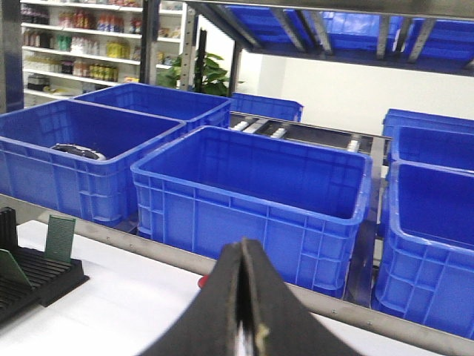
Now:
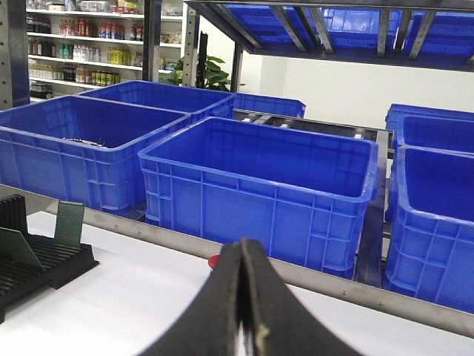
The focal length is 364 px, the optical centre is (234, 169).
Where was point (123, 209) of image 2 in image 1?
[115, 221]
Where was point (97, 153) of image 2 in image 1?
[89, 165]
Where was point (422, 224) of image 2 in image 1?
[412, 248]
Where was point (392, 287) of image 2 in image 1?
[381, 307]
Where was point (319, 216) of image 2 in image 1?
[311, 236]
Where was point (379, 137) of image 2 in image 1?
[375, 144]
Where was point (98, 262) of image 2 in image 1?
[88, 277]
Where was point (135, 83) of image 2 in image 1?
[132, 85]
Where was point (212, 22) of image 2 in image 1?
[212, 21]
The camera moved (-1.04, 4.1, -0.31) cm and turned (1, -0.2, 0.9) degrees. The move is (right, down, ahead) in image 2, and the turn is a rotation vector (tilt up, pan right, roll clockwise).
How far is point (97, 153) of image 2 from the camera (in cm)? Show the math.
Match in image 1: (89, 165)
Lens distortion: small
Corrected for the turn = (89, 165) rotated by (-1, 0.2, -0.9) degrees = (90, 174)
Shift in y = 174 - 153 = 21 px
Pixels from centre = 174 - 169 = 5 px
Depth = (focal length · move down - pixels from centre · move ahead) / shift = (364 · 4.1 - 5 · (-0.31)) / 21 = (1492.4 - (-1.55)) / 21 = 1493.95 / 21 = 71.1 cm
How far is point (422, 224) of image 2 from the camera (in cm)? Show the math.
Match in image 1: (412, 248)
Lens distortion: small
Corrected for the turn = (412, 248) rotated by (-1, 0.2, -0.9) degrees = (416, 252)
Shift in y = 252 - 224 = 28 px
Pixels from centre = 252 - 169 = 83 px
Depth = (focal length · move down - pixels from centre · move ahead) / shift = (364 · 4.1 - 83 · (-0.31)) / 28 = (1492.4 - (-25.73)) / 28 = 1518.13 / 28 = 54.2 cm
